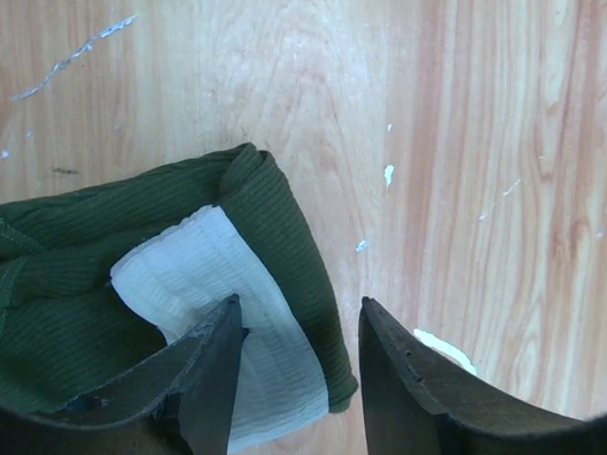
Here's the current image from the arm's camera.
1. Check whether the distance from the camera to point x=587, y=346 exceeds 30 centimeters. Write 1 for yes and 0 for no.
0
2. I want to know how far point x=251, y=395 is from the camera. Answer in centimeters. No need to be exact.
I'd estimate 15 centimeters.
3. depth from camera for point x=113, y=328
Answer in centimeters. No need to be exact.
It's about 15 centimeters away.
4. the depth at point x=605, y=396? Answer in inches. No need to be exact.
Roughly 8 inches from the viewpoint.
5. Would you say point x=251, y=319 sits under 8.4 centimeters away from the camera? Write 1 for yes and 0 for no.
0
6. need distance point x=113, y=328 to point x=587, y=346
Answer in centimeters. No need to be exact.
Roughly 18 centimeters in a straight line.
